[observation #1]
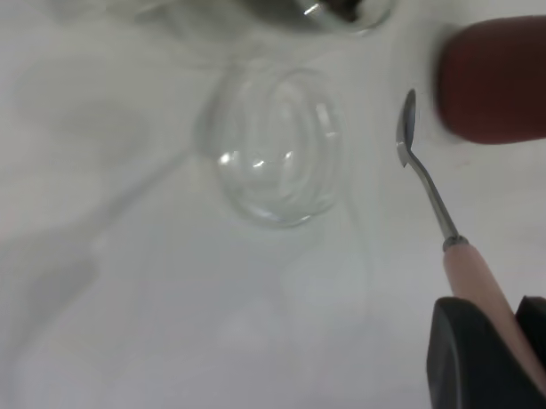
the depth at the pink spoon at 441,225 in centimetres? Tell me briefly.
Looks like 43.6 centimetres.

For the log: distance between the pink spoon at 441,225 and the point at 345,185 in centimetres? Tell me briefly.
Close to 13.6 centimetres.

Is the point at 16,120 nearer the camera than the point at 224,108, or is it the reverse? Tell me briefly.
The point at 16,120, by the look of it.

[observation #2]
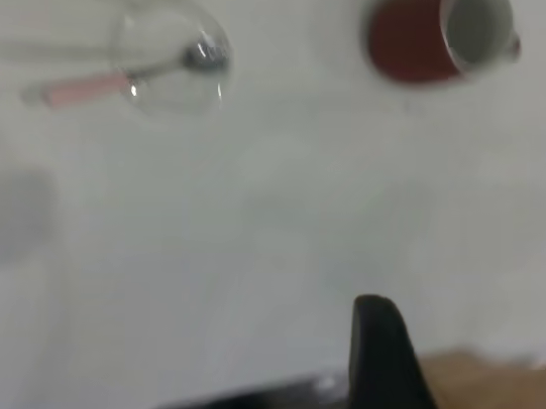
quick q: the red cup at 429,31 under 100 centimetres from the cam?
yes

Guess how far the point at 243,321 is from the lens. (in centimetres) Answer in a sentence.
The point at 243,321 sits about 50.8 centimetres away.

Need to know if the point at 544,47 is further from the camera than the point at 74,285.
yes

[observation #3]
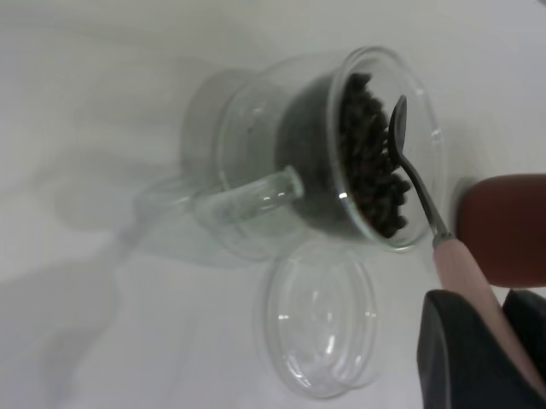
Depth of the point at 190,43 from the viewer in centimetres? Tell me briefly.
Looks like 25.6 centimetres.

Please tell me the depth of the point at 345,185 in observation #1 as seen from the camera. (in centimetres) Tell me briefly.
About 33.8 centimetres.

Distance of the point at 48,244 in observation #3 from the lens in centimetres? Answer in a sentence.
The camera is 19.7 centimetres from the point at 48,244 in observation #3.

